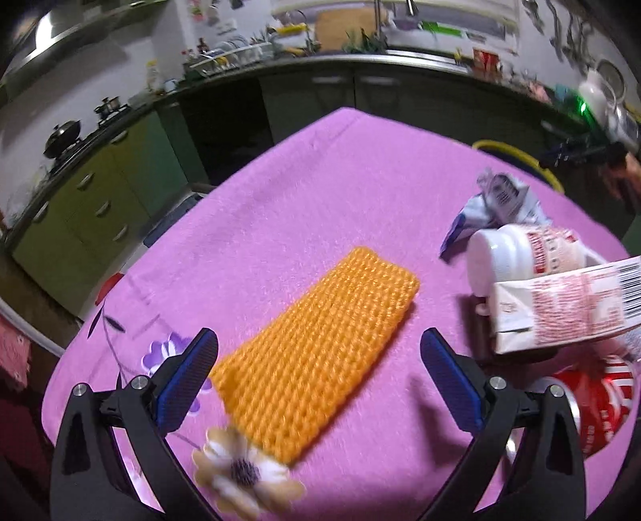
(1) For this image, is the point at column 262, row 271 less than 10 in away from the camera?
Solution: yes
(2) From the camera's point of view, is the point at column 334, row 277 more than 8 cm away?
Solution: yes
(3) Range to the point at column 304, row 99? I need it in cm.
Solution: 79.3 cm
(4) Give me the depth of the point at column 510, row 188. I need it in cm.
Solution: 15.2 cm
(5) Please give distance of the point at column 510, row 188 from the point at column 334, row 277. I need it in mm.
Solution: 165 mm
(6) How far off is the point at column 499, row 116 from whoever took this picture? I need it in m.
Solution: 0.508 m
